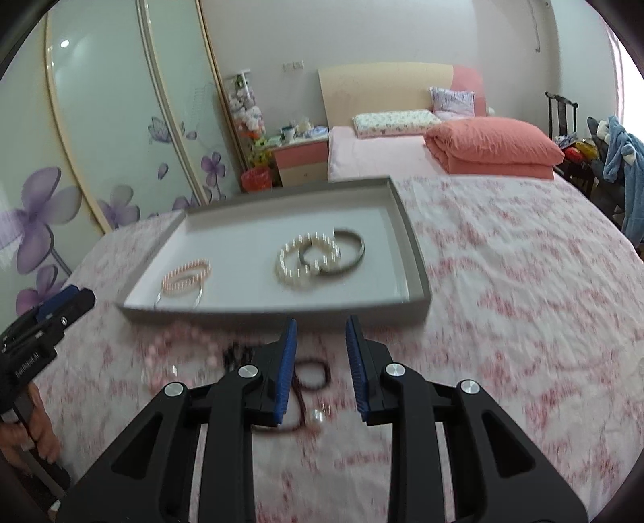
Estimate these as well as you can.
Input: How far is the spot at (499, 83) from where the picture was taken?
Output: 143 cm
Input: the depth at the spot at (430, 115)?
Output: 155 cm
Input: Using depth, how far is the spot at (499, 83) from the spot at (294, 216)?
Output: 262 cm
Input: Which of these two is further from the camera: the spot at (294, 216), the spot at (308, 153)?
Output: the spot at (308, 153)
